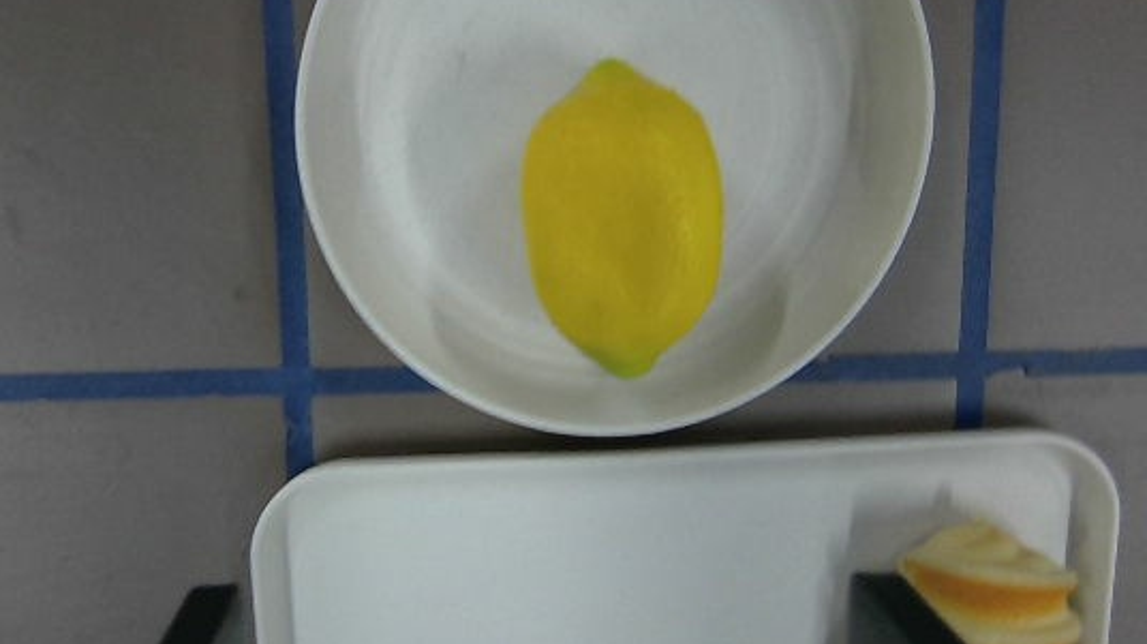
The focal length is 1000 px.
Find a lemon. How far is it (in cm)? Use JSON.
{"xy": [621, 167], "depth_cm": 27.5}
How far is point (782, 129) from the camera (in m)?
0.328
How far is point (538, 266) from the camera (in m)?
0.300
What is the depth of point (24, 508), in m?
0.353
